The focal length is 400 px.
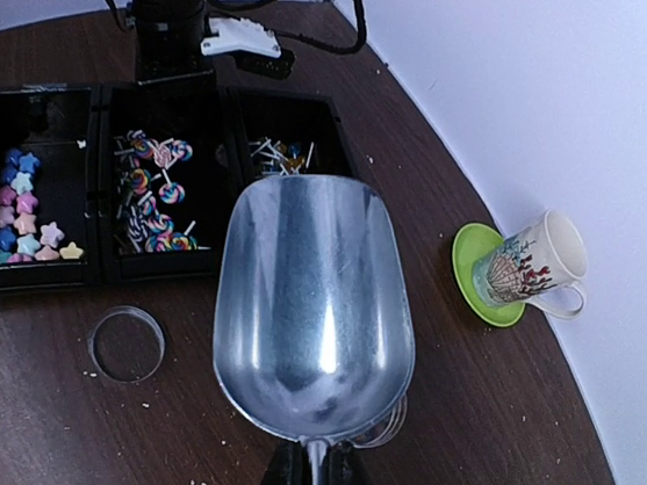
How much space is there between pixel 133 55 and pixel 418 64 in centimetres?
46.5

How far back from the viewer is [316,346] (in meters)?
0.118

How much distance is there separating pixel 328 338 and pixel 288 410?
2.6 cm

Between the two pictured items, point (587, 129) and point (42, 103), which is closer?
point (42, 103)

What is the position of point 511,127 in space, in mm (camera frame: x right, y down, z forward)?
(289, -177, 540)

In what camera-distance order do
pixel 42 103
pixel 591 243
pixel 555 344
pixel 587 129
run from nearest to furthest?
1. pixel 42 103
2. pixel 587 129
3. pixel 591 243
4. pixel 555 344

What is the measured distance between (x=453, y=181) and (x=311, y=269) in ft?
1.680

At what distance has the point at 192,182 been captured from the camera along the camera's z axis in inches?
15.00

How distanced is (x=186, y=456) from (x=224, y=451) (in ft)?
0.109

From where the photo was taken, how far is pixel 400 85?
2.113 ft

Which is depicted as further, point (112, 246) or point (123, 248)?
point (123, 248)

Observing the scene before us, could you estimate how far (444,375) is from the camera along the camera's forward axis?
1.396 ft

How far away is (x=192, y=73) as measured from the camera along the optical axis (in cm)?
28.2

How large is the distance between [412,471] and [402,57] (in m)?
0.647

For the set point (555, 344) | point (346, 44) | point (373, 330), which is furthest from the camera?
point (346, 44)

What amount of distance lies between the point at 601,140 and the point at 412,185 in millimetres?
283

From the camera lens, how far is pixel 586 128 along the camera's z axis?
44.9cm

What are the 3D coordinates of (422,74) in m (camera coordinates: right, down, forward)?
(0.174, -0.293, 0.634)

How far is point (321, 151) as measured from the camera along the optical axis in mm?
435

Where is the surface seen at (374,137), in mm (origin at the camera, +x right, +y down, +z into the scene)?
(73, -149, 546)

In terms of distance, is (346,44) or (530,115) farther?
(346,44)

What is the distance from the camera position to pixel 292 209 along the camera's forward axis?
0.142 m

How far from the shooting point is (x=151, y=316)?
0.316 metres
